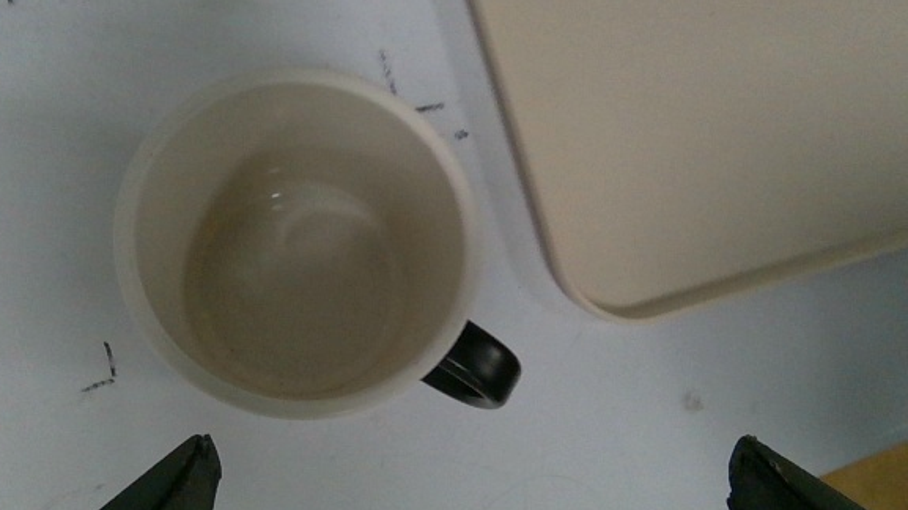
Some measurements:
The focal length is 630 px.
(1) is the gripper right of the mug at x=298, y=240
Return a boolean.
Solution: True
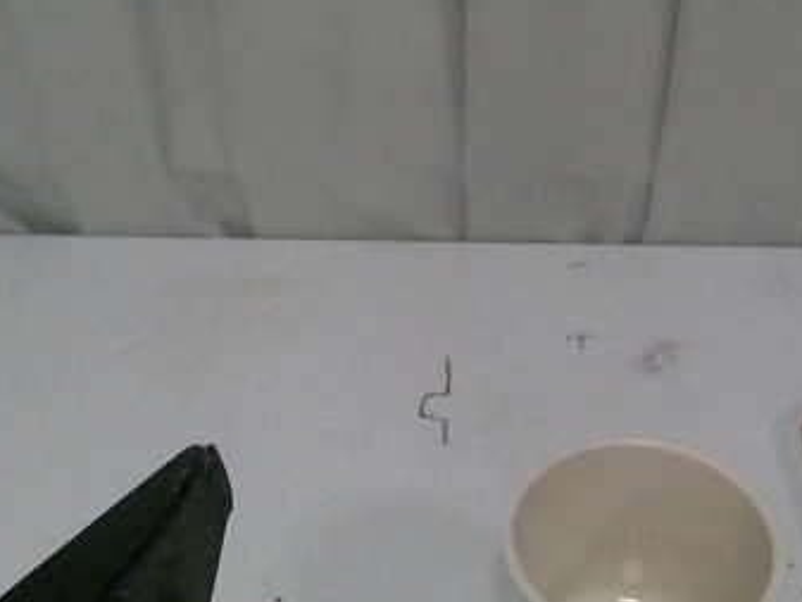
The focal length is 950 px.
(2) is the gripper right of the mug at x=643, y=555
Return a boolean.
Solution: False
